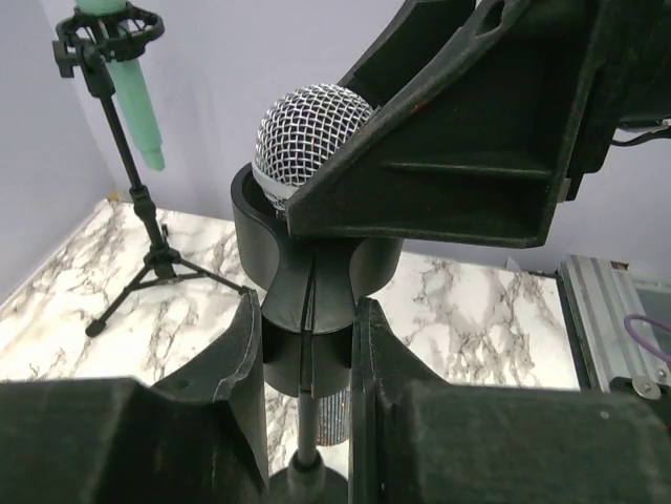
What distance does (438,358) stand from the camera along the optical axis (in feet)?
1.615

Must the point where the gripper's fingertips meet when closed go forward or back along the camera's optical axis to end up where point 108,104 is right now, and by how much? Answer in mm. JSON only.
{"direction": "forward", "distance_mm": 217}

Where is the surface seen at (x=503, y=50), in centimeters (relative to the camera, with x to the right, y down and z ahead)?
(4.4, -5.5, 10.9)

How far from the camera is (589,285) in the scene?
58.8 centimetres

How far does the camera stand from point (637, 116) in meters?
0.134

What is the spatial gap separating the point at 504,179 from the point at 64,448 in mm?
121

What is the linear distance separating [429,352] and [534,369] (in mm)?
126

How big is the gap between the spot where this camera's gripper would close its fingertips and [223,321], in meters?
0.393

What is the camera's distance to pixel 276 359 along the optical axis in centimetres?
12.8

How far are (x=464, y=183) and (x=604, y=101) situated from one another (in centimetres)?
4.3

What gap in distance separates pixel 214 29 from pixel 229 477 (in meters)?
0.535

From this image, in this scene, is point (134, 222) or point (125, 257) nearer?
point (125, 257)

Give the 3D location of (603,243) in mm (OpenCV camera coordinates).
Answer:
(388, -20, 596)

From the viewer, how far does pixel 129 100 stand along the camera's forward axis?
0.437 metres

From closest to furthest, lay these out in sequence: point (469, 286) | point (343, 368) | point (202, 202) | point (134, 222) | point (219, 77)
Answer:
point (343, 368) < point (219, 77) < point (469, 286) < point (134, 222) < point (202, 202)

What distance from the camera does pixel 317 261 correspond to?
5.54 inches

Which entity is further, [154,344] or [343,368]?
[154,344]

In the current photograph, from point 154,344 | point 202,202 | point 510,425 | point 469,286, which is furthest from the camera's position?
point 202,202

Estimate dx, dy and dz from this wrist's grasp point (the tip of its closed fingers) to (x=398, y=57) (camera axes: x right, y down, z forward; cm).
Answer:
(2.9, -9.5, 0.6)

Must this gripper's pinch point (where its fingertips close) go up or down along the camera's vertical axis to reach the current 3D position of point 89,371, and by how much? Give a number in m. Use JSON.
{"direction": "down", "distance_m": 0.109}

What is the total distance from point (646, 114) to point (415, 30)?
0.273 ft

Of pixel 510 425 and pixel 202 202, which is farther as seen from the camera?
pixel 202 202

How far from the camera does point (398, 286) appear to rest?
0.571 meters

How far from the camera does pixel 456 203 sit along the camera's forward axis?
5.19 inches

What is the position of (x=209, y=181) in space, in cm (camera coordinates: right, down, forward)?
(-20.6, -12.1, 65.3)

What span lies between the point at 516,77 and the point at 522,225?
0.145ft

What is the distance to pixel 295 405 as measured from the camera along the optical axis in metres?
0.443
